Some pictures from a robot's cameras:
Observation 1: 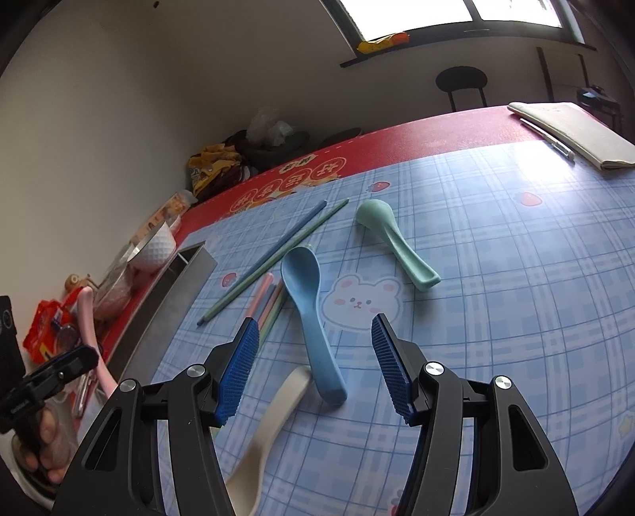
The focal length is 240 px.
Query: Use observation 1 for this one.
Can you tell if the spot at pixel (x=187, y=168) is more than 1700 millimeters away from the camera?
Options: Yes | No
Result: No
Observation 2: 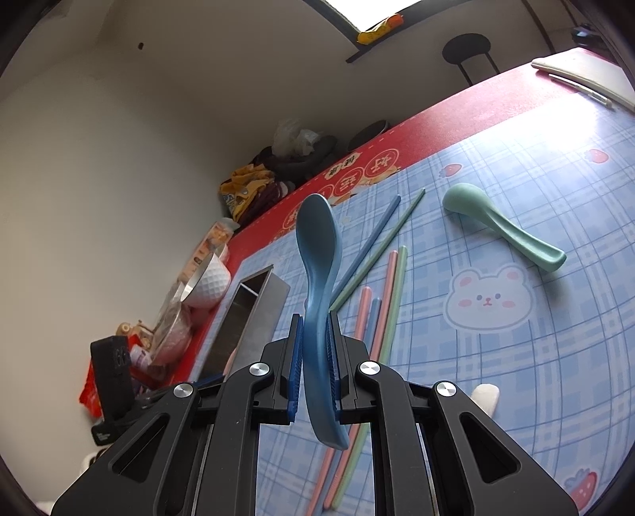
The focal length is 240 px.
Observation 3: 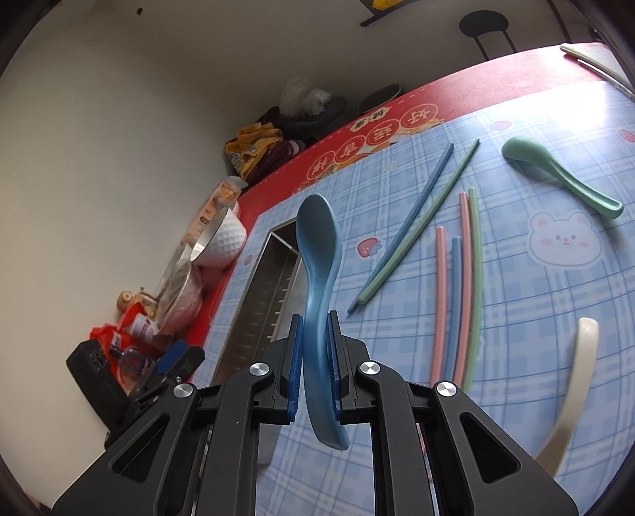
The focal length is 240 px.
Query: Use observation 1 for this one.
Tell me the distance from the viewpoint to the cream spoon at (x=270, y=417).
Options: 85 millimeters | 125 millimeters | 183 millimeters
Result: 125 millimeters
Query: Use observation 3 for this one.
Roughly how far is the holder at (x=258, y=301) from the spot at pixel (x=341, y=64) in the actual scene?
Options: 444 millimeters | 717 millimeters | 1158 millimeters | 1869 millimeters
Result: 1158 millimeters
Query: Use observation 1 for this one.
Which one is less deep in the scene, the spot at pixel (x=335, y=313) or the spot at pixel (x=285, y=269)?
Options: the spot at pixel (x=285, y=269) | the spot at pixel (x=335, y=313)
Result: the spot at pixel (x=335, y=313)
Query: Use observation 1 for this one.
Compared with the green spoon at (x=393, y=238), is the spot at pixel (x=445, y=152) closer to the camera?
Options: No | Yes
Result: No
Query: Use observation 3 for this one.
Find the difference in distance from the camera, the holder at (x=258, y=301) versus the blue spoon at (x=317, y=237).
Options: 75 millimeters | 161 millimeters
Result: 161 millimeters
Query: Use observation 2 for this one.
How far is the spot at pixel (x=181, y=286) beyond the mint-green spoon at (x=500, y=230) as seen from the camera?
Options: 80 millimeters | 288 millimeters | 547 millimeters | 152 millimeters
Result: 547 millimeters
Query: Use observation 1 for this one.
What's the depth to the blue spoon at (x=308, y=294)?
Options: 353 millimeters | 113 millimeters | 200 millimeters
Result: 200 millimeters
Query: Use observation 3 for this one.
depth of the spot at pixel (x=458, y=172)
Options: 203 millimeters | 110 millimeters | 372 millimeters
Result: 203 millimeters
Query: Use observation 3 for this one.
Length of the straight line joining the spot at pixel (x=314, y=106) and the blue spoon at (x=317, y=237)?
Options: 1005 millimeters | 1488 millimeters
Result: 1005 millimeters
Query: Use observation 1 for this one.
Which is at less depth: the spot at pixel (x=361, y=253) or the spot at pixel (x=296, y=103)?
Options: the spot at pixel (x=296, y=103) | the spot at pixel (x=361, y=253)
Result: the spot at pixel (x=361, y=253)
